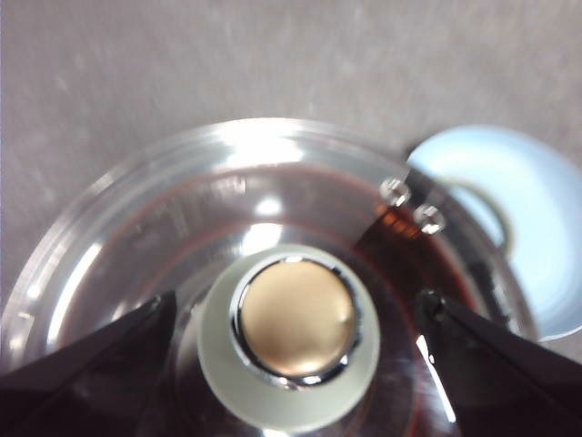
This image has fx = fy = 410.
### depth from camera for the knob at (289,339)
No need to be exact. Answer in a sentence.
The depth of the knob at (289,339) is 138 millimetres.

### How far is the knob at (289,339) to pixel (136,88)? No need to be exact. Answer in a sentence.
The estimated distance from pixel (136,88) to the knob at (289,339) is 366 millimetres.

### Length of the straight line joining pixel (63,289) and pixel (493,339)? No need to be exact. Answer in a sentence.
Between pixel (63,289) and pixel (493,339), the distance is 193 millimetres.

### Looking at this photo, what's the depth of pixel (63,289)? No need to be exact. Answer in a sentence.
Pixel (63,289) sits 203 millimetres from the camera.

